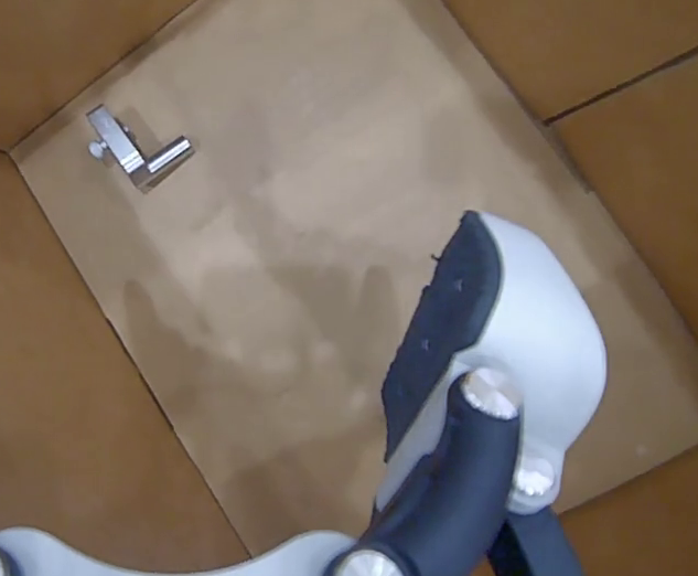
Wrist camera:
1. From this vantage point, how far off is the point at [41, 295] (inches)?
The camera is 8.2 inches from the point at [41, 295].
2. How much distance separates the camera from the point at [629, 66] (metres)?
Roughly 0.174 metres from the viewpoint.
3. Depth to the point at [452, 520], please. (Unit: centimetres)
Its depth is about 7.4 centimetres.
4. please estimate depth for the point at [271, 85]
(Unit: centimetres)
Maybe 24.3 centimetres.
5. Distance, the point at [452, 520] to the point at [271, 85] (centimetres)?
It's about 21.5 centimetres.
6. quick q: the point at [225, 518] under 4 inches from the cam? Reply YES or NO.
NO
